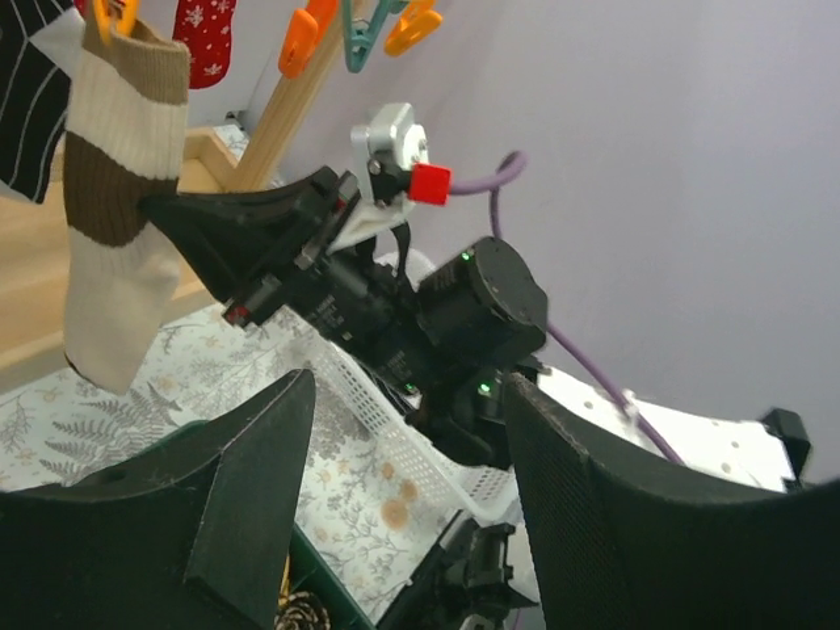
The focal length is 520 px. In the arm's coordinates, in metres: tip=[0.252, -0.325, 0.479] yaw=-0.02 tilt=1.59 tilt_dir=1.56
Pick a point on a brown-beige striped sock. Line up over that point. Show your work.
Brown-beige striped sock: pixel (126, 112)
Going straight down, the gripper lands at: (99, 627)
Gap right in the picture ≈ -0.121 m, ignoring height (the point only appears right of the landing spot because of the viewpoint)
Gap up in the picture ≈ 0.187 m
Picture right, in the arm's axes = (cos(yaw), sin(yaw)) = (cos(-0.02), sin(-0.02)) = (1.000, -0.020)
Picture up, in the arm's axes = (-sin(yaw), cos(yaw)) = (0.020, 1.000)
Move = gap right × picture right + gap up × picture up = -0.121 × (1.000, -0.020) + 0.187 × (0.020, 1.000) = (-0.117, 0.189) m
Target = tip + move = (0.252, -0.325) + (-0.117, 0.189) = (0.135, -0.136) m
Length of the move = √((-0.117)² + 0.189²) = 0.222 m
Lined up to begin with (within 0.02 m)? 0.222 ≥ 0.02, so no
